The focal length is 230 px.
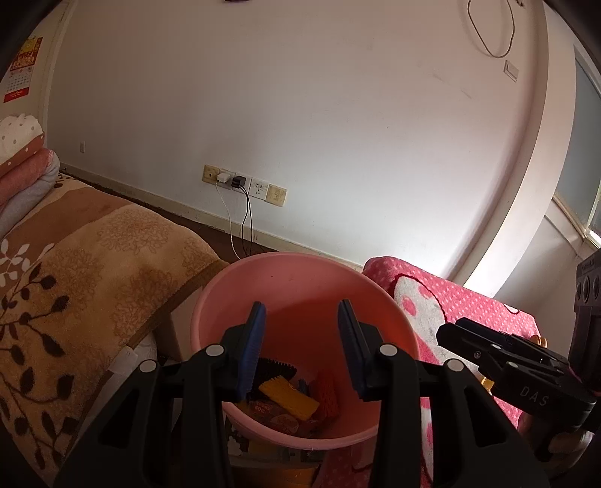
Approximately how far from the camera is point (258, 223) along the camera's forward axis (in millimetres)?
1117

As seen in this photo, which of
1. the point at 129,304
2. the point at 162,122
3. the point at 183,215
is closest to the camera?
the point at 129,304

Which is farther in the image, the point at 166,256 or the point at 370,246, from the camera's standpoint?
the point at 370,246

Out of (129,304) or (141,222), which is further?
(141,222)

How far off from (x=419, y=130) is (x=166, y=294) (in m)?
0.984

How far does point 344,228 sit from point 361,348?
99.5 cm

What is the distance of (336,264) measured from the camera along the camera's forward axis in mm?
289

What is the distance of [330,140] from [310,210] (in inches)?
12.80

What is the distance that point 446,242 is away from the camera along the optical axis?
0.984 m

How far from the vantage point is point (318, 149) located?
0.894 metres

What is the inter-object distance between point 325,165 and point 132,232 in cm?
82.6

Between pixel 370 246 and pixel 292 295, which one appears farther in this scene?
pixel 370 246

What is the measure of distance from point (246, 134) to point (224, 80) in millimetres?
289

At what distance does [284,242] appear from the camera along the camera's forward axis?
114.1 centimetres

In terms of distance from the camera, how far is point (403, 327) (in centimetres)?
22.6

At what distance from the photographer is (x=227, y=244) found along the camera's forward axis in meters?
1.098

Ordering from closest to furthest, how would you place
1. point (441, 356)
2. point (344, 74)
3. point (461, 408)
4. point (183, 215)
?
1. point (461, 408)
2. point (441, 356)
3. point (344, 74)
4. point (183, 215)

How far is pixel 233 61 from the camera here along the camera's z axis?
0.731 meters

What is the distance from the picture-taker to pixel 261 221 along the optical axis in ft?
3.643

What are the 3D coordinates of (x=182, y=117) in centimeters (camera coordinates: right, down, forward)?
(-58.1, -63.9, 89.3)

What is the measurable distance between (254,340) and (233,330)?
0.035 ft

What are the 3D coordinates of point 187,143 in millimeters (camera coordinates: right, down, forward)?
(-563, -516, 963)

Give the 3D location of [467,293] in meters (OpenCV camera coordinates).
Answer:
(0.329, 0.090, 0.366)
